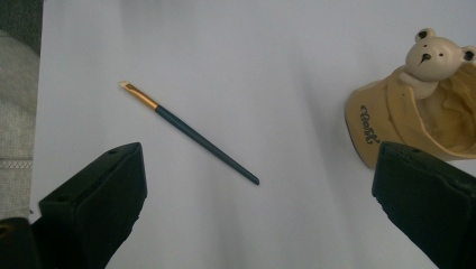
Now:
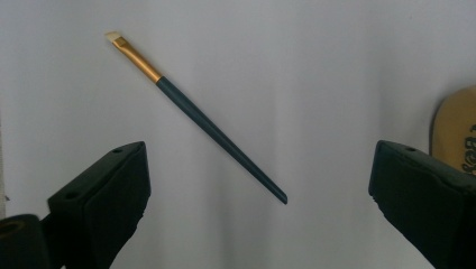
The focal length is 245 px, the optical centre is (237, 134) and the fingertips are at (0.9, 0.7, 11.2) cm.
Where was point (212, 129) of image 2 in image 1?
[197, 136]
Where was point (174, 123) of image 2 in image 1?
[168, 137]
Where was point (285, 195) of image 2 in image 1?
[257, 178]
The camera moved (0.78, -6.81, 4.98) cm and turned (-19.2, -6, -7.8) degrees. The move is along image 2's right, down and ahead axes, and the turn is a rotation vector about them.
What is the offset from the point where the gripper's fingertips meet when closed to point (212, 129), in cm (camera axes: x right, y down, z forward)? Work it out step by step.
Same point in image 1: (197, 136)
Lens distortion: small
Without the rotation = (197, 136) rotated by (19.2, 6, 7.8) degrees = (227, 48)
Shift in y = 48 − 129 = -81 px
Pixels from centre = 48 − 134 = -86 px
Depth = (focal length × move down − pixels from centre × move ahead) ÷ shift = (245 × (-6.81) − (-86) × 4.98) ÷ (-81) = (-1668.45 − (-428.28)) ÷ (-81) = -1240.17 ÷ (-81) = 15.3 cm
Right of the camera = (x − centre x) × depth ÷ focal length = (212 − 237) × 15.3 ÷ 245 = -1.6 cm
Down from the camera = (y − centre y) × depth ÷ focal length = (129 − 134) × 15.3 ÷ 245 = -0.3 cm
From the fingertips = (right, down, depth) − fingertips = (-1.6, -0.3, 15.3) − (0.9, 0.7, 11.2) = (-2.5, -1.0, 4.1) cm
Between the fingers? no
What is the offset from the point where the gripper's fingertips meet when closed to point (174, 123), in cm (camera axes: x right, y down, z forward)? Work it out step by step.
Same point in image 1: (168, 137)
Lens distortion: small
Without the rotation = (168, 137) rotated by (19.2, 6, 7.8) degrees = (198, 45)
Shift in y = 45 − 123 = -78 px
Pixels from centre = 45 − 134 = -89 px
Depth = (focal length × move down − pixels from centre × move ahead) ÷ shift = (245 × (-6.81) − (-89) × 4.98) ÷ (-78) = (-1668.45 − (-443.22)) ÷ (-78) = -1225.23 ÷ (-78) = 15.7 cm
Right of the camera = (x − centre x) × depth ÷ focal length = (174 − 237) × 15.7 ÷ 245 = -4.0 cm
Down from the camera = (y − centre y) × depth ÷ focal length = (123 − 134) × 15.7 ÷ 245 = -0.7 cm
From the fingertips = (right, down, depth) − fingertips = (-4.0, -0.7, 15.7) − (0.9, 0.7, 11.2) = (-4.9, -1.4, 4.5) cm
Between the fingers? no
